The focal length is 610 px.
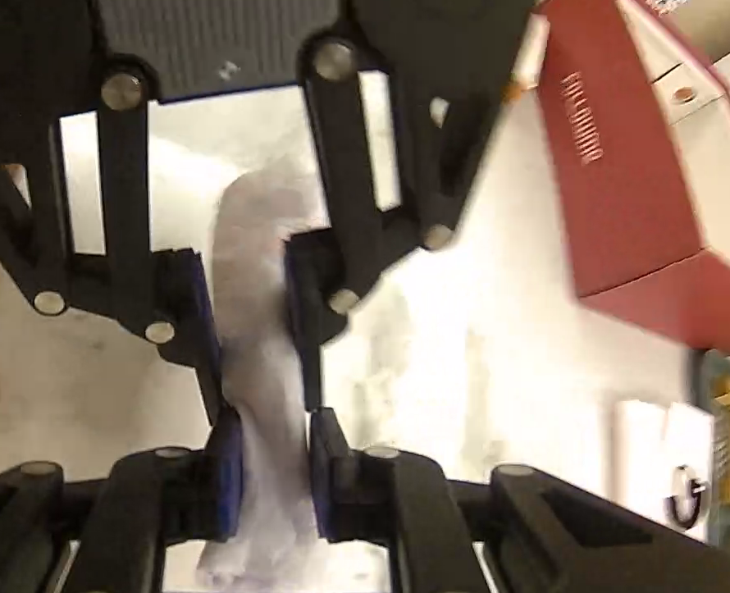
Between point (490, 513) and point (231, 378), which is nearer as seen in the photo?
point (490, 513)

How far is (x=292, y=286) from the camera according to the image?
0.432ft

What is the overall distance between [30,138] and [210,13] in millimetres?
35

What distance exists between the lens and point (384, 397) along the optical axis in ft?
0.91

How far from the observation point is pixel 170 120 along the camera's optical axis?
0.26 metres

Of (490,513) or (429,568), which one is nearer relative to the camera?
(429,568)

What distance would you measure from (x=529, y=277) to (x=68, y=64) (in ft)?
1.07

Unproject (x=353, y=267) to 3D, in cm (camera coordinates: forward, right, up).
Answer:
(12.7, -0.2, 0.6)

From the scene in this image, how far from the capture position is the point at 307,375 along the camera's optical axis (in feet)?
0.48

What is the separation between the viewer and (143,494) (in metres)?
0.08

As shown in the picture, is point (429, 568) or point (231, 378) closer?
point (429, 568)

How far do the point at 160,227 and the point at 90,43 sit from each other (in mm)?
161

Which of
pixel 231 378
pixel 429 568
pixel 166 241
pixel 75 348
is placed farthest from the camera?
pixel 166 241

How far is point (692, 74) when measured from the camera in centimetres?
53.2

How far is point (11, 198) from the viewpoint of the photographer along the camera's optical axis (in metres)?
0.10

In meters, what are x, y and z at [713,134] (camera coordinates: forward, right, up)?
(0.555, 0.369, 0.165)

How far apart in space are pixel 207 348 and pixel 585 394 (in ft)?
1.00

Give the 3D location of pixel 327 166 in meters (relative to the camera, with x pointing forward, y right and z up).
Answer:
(0.110, -0.007, 0.024)

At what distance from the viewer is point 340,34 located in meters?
0.10

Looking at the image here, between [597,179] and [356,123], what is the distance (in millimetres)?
337

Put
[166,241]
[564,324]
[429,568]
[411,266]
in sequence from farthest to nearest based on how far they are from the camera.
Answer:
[564,324] > [411,266] > [166,241] > [429,568]

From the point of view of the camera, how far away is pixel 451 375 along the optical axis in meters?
0.31

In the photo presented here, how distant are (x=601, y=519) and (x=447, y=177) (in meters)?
0.07
